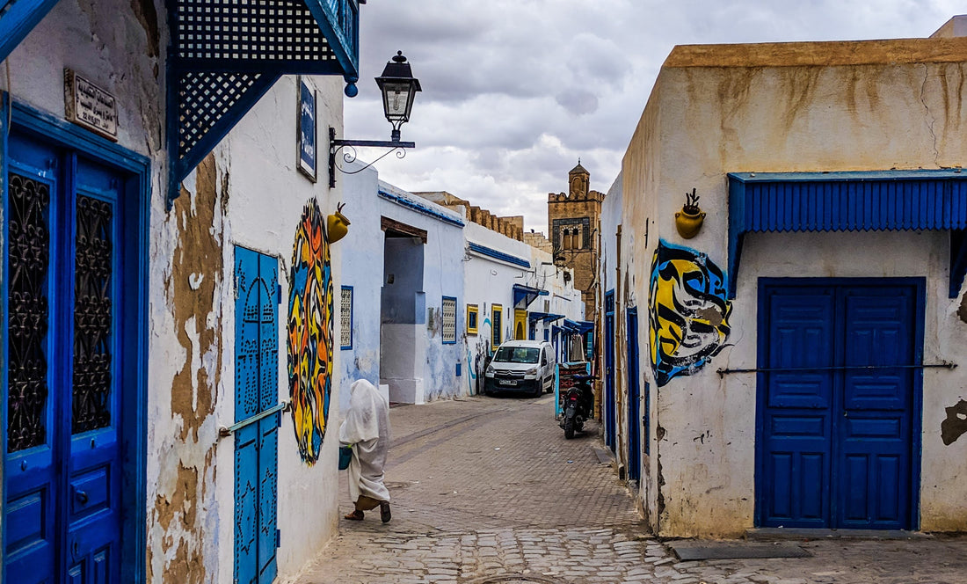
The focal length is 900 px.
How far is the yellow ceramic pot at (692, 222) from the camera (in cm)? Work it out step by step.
Edges: (674, 216), (705, 216)
Physical span ≈ 25.3 cm
Span in pixels = 705 - 674 = 31 px
Depth = focal length * physical span / span in pixels = 900 * 25.3 / 31 = 734.5 cm
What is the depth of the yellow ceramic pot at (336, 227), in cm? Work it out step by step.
Edges: (337, 211), (337, 242)
Physical span ≈ 27.2 cm
Span in pixels = 242 - 211 = 31 px
Depth = focal length * physical span / span in pixels = 900 * 27.2 / 31 = 789.7 cm
